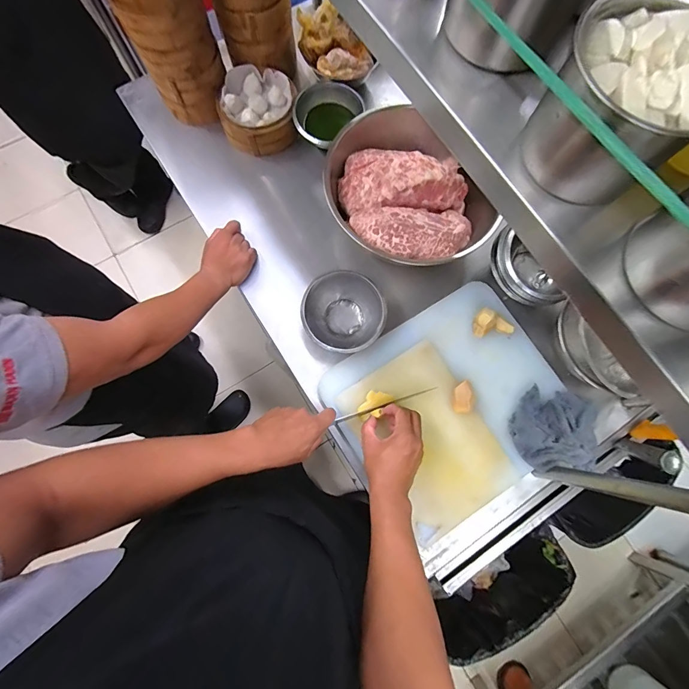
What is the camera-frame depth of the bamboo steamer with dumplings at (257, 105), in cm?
76.8
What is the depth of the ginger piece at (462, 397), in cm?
62.7
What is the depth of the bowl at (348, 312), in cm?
67.1
